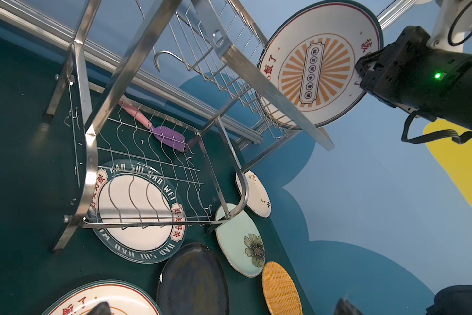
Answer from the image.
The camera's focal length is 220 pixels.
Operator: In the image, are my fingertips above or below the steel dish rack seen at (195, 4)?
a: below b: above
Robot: a
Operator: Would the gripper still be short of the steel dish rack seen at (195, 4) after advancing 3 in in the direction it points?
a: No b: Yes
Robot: b
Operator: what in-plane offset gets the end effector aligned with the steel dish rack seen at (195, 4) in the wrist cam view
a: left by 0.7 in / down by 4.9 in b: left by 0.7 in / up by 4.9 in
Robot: b
